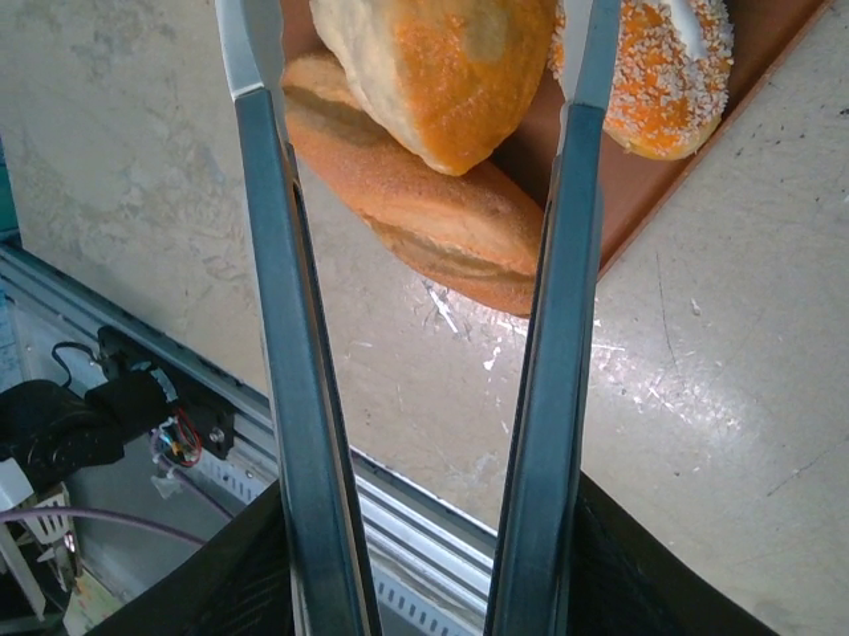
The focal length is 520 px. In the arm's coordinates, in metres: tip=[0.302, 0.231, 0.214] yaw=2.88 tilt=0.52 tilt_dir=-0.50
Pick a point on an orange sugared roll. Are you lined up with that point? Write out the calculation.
Orange sugared roll: at (673, 56)
Going straight down, the gripper lands at: (432, 491)
Error right in the picture ≈ 0.013 m
Error up in the picture ≈ 0.084 m
Picture right, in the arm's axes = (cos(yaw), sin(yaw)) = (cos(2.88), sin(2.88)) = (-0.966, 0.259)
Picture up, in the arm's axes = (-sin(yaw), cos(yaw)) = (-0.259, -0.966)
Move = error right * picture right + error up * picture up = 0.013 * (-0.966, 0.259) + 0.084 * (-0.259, -0.966) = (-0.034, -0.078) m
Goal = tip + move = (0.302, 0.231) + (-0.034, -0.078) = (0.268, 0.153) m
Length of the move = sqrt((-0.034)^2 + (-0.078)^2) = 0.085 m
Lined up (within 0.02 m)? 0.085 >= 0.02, so no
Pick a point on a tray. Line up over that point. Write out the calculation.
Tray: at (771, 27)
Going straight down, the gripper lands at: (432, 491)
Error right in the picture ≈ 0.041 m
Error up in the picture ≈ 0.097 m
Picture right, in the arm's axes = (cos(yaw), sin(yaw)) = (cos(2.88), sin(2.88)) = (-0.966, 0.259)
Picture up, in the arm's axes = (-sin(yaw), cos(yaw)) = (-0.259, -0.966)
Move = error right * picture right + error up * picture up = 0.041 * (-0.966, 0.259) + 0.097 * (-0.259, -0.966) = (-0.065, -0.083) m
Goal = tip + move = (0.302, 0.231) + (-0.065, -0.083) = (0.237, 0.148) m
Length of the move = sqrt((-0.065)^2 + (-0.083)^2) = 0.105 m
Already lined up (within 0.02 m)? 0.105 >= 0.02, so no
